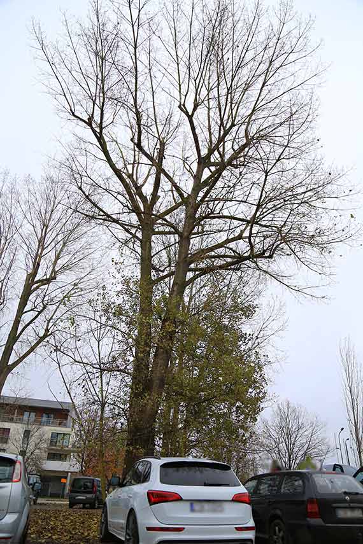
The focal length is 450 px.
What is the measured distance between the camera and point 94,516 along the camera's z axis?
43.4 ft

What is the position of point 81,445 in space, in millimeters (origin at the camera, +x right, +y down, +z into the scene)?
(-3285, 5710, 14969)

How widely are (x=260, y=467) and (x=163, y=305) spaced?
19.4m

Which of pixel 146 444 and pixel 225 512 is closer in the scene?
pixel 225 512

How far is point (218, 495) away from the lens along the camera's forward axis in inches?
222

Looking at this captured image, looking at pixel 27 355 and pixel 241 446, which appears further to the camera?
pixel 27 355

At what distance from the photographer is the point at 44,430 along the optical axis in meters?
58.2

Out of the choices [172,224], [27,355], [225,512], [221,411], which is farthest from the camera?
[27,355]

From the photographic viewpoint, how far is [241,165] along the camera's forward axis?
14.3 meters

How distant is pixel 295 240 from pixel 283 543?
862cm

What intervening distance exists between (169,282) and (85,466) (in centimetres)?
2299

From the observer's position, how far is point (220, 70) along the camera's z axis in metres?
14.3

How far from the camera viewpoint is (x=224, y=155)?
1459 centimetres

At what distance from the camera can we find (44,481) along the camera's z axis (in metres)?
54.7

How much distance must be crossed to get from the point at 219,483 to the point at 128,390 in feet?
19.7

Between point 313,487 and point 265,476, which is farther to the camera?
point 265,476

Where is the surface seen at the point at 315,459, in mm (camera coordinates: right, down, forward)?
(13857, 19420, 46938)

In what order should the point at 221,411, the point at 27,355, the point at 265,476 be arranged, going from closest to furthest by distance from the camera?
the point at 265,476
the point at 221,411
the point at 27,355

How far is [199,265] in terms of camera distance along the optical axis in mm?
15156

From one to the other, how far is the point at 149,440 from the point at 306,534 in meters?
5.22

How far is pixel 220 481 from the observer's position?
5.92m

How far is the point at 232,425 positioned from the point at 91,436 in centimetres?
382

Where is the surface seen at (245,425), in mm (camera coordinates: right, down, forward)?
(1582, 3810, 11227)
